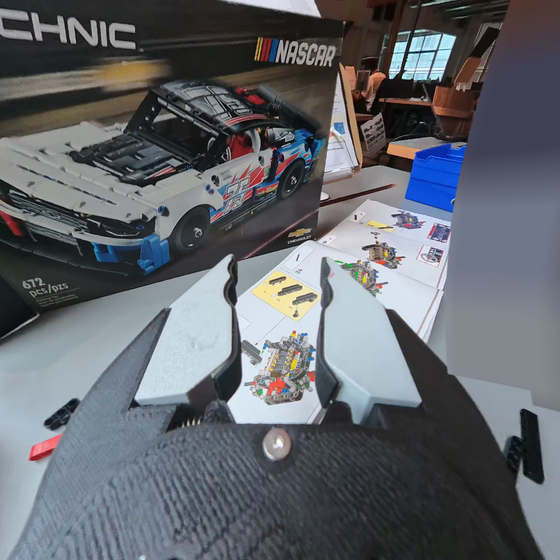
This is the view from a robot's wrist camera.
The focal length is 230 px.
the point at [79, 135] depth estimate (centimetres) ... 20.2
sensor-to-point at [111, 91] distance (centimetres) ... 19.7
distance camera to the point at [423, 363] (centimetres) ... 7.1
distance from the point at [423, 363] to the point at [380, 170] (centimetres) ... 86.8
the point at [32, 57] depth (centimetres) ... 16.8
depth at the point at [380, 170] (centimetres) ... 78.7
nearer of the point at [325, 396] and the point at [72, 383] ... point at [325, 396]
